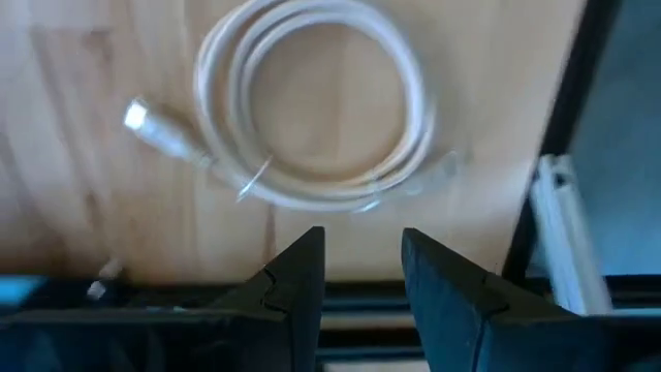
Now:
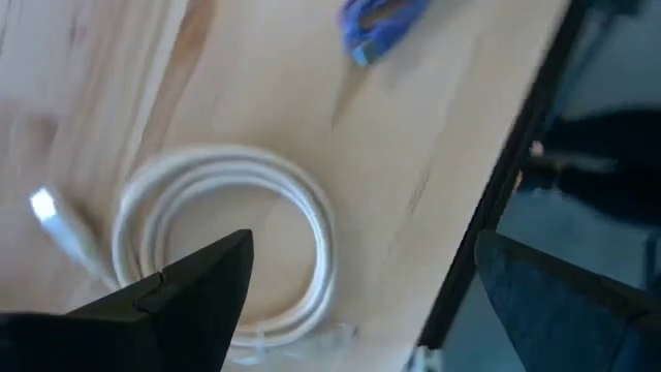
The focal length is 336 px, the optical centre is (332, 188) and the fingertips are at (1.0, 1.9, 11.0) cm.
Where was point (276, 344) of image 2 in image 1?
[390, 185]
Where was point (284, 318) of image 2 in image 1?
[391, 159]
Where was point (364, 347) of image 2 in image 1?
[479, 171]
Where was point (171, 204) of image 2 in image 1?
[243, 71]
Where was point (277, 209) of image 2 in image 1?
[348, 46]
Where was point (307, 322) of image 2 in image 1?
[416, 156]
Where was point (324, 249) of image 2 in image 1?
[415, 73]
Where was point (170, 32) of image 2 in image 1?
out of view
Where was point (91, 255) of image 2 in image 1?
[194, 150]
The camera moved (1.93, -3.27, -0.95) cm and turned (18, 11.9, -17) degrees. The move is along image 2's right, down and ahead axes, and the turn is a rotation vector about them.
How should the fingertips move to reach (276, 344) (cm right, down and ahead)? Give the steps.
Same point in image 1: (390, 185)
Lens distortion: small
With the camera's turn undone = (390, 185) rotated by (-18, -11.9, 17) degrees = (303, 300)
Disparity in y = 300 - 344 = -44 px
Pixels from centre = 300 - 188 = 112 px
Depth = (focal length * move down - pixels from centre * move ahead) / disparity = (336 * (-3.27) - 112 * (-0.95)) / (-44) = (-1098.72 - (-106.4)) / (-44) = -992.32 / (-44) = 22.6 cm
Right of the camera = (x - centre x) * depth / focal length = (276 - 332) * 22.6 / 336 = -3.8 cm
Down from the camera = (y - centre y) * depth / focal length = (344 - 188) * 22.6 / 336 = 10.5 cm
Offset = (right, down, depth) - fingertips = (-3.8, 10.5, 22.6) - (1.0, 1.9, 11.0) = (-4.8, 8.6, 11.6) cm
Would closing now pinch that exact spot? no
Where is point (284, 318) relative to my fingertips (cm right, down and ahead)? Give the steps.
Same point in image 1: (391, 159)
Lens distortion: small
With the camera's turn undone = (391, 159) rotated by (-18, -11.9, 17) degrees = (312, 273)
Disparity in y = 273 - 318 = -45 px
Pixels from centre = 273 - 188 = 85 px
Depth = (focal length * move down - pixels from centre * move ahead) / disparity = (336 * (-3.27) - 85 * (-0.95)) / (-45) = (-1098.72 - (-80.75)) / (-45) = -1017.97 / (-45) = 22.6 cm
Right of the camera = (x - centre x) * depth / focal length = (284 - 332) * 22.6 / 336 = -3.2 cm
Down from the camera = (y - centre y) * depth / focal length = (318 - 188) * 22.6 / 336 = 8.7 cm
Offset = (right, down, depth) - fingertips = (-3.2, 8.7, 22.6) - (1.0, 1.9, 11.0) = (-4.2, 6.8, 11.6) cm
Would closing now pinch that exact spot? no
